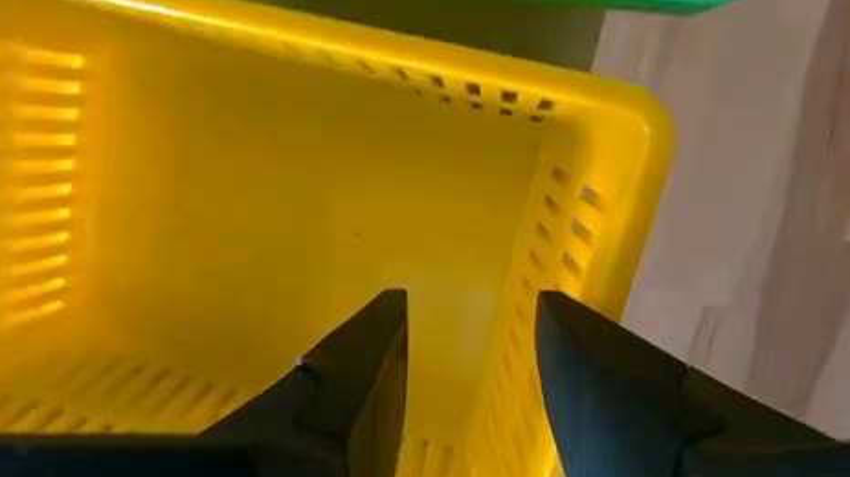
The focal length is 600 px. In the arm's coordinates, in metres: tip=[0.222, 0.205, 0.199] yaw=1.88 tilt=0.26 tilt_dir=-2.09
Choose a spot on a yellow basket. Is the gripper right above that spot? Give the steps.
Yellow basket: pixel (204, 230)
Going straight down, the gripper lands at: (510, 223)
Error right in the image ≈ -0.117 m
Error up in the image ≈ -0.005 m
Image right, in the arm's axes = (cos(yaw), sin(yaw)) = (cos(1.88), sin(1.88)) = (-0.304, 0.953)
Image up, in the arm's axes = (-sin(yaw), cos(yaw)) = (-0.953, -0.304)
Move = error right × image right + error up × image up = -0.117 × (-0.304, 0.953) + (-0.005) × (-0.953, -0.304) = (0.040, -0.110) m
Goal = tip + move = (0.222, 0.205) + (0.040, -0.110) = (0.262, 0.095) m
Distance to move = √(0.040² + (-0.110)²) = 0.117 m
Lined up (within 0.02 m)? 0.117 ≥ 0.02, so no
